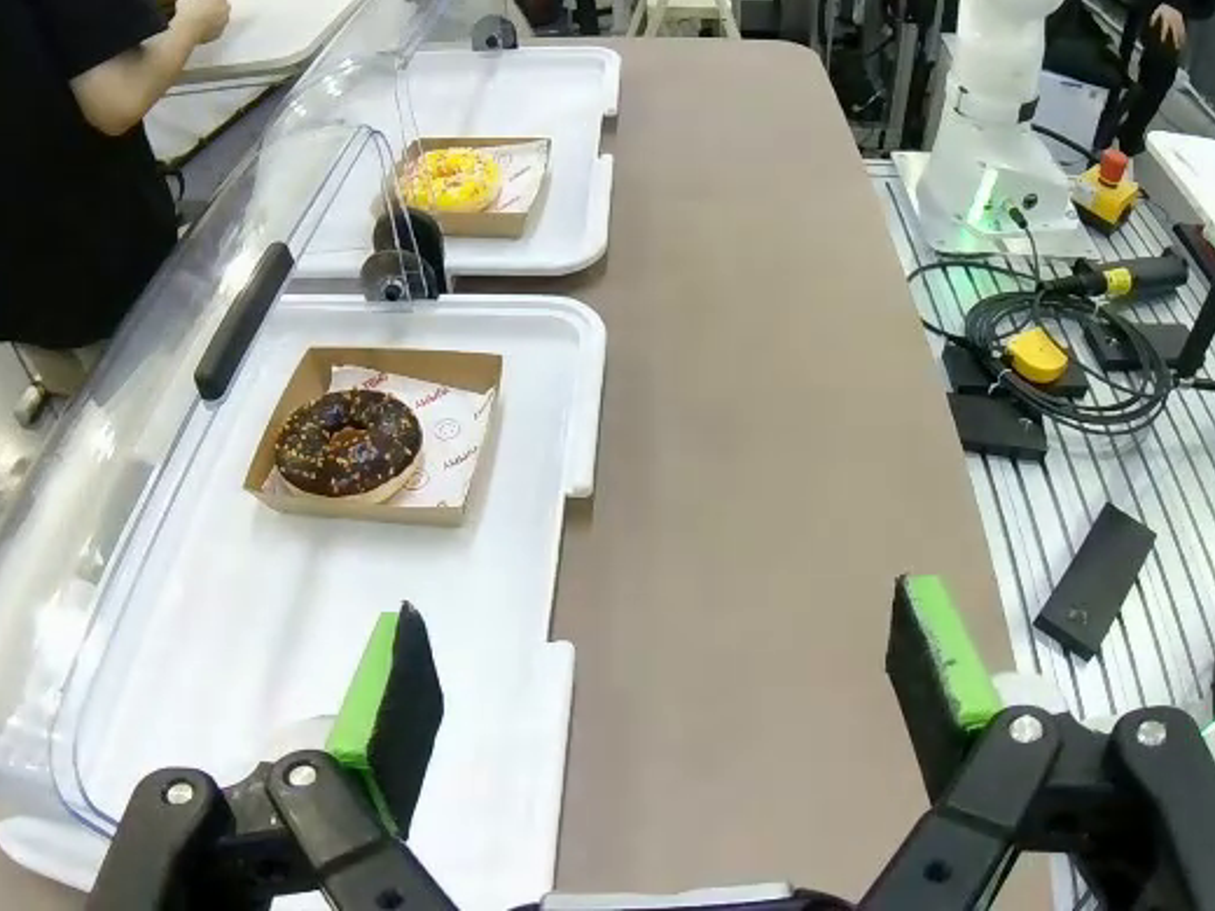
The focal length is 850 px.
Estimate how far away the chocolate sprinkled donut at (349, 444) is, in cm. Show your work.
True size ≈ 9.1 cm
Edges: (276, 446), (421, 446)
Apparent size = 421 - 276 = 145 px
Depth = focal length · true size / apparent size = 850 · 9.1 / 145 = 53.3 cm
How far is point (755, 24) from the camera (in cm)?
296.6
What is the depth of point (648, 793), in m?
0.378
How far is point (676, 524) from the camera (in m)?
0.498
